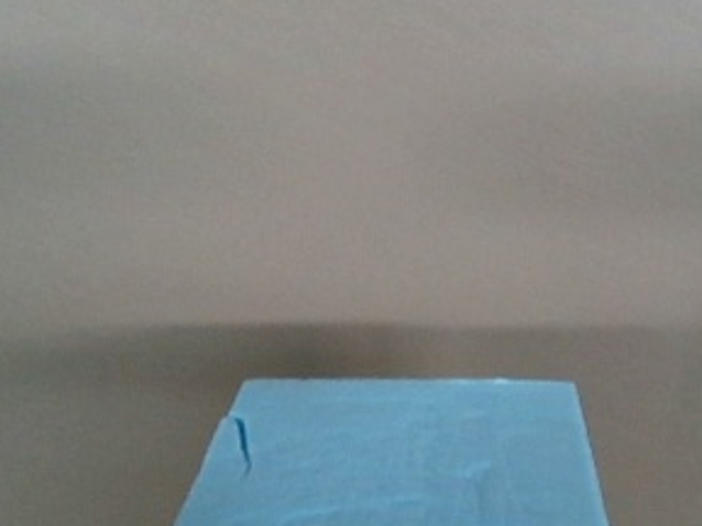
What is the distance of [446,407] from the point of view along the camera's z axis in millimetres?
163

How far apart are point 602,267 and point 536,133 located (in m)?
0.04

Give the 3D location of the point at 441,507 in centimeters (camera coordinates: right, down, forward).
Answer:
(1.3, 3.6, 13.7)

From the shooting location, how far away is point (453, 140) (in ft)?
0.71

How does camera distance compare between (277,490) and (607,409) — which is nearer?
(277,490)

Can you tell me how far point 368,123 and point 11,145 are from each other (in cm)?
8.0

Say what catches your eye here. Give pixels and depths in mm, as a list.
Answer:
- blue block [387, 522]: 134 mm

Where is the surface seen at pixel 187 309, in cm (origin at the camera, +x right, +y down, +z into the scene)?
(-3.8, 1.1, 22.8)

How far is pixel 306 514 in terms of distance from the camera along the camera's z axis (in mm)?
137

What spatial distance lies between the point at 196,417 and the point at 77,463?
0.03 m

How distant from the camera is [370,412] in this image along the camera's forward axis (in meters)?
0.16

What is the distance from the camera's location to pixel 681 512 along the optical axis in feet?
0.77

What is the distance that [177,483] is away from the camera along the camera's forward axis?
0.24 metres

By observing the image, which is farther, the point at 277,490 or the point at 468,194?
the point at 468,194

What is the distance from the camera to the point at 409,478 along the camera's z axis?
14.4 centimetres

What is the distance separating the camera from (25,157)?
0.727ft

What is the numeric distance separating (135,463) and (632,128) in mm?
144
